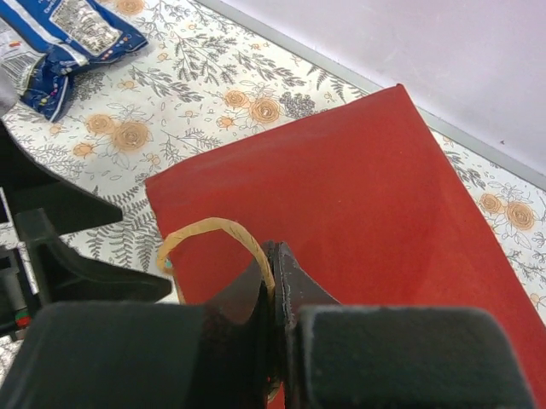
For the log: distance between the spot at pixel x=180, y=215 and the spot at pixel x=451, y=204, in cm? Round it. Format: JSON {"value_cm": 22}
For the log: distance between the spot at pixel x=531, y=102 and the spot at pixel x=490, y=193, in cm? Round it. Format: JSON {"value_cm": 12}
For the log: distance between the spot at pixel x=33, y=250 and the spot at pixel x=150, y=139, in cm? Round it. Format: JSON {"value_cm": 29}
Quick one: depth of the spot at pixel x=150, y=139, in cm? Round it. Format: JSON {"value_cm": 41}
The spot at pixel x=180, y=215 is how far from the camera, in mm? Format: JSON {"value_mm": 228}
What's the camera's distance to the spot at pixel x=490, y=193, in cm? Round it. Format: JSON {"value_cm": 44}
